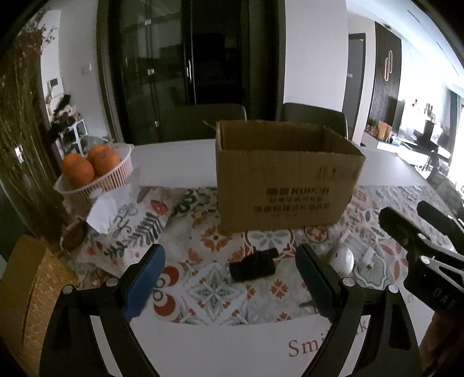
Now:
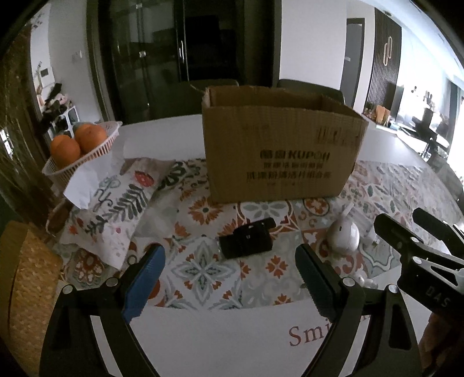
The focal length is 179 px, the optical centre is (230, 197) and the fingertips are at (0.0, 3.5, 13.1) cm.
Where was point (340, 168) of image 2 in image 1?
[339, 199]
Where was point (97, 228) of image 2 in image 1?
[118, 252]
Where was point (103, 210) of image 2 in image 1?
[123, 236]
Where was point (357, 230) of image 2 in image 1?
[352, 256]
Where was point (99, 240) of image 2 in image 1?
[119, 263]
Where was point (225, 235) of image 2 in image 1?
[234, 262]
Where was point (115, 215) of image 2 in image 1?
[134, 240]
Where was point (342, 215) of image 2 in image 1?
[339, 242]
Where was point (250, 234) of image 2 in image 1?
[257, 261]
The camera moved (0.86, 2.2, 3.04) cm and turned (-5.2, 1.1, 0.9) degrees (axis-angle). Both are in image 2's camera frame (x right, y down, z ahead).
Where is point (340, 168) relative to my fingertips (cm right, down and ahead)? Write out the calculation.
In image 1: (339, 199)
Lens distortion: too large to triangulate
Estimated depth ≈ 23.3 cm
Right of the camera ≈ 16.9 cm
Down from the camera ≈ -4.4 cm
Offset = (right, down, depth) − fingertips = (16.9, -4.4, 23.3) − (0.0, 3.5, 13.1) = (16.9, -7.9, 10.2) cm
Between the fingers? no
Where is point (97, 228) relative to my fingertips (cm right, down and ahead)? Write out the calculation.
In image 1: (118, 252)
Lens distortion: too large to triangulate
Estimated depth ≈ 17.8 cm
Right of the camera ≈ -16.7 cm
Down from the camera ≈ 3.9 cm
Offset = (right, down, depth) − fingertips = (-16.7, 3.9, 17.8) − (0.0, 3.5, 13.1) = (-16.7, 0.4, 4.7) cm
Between the fingers? no
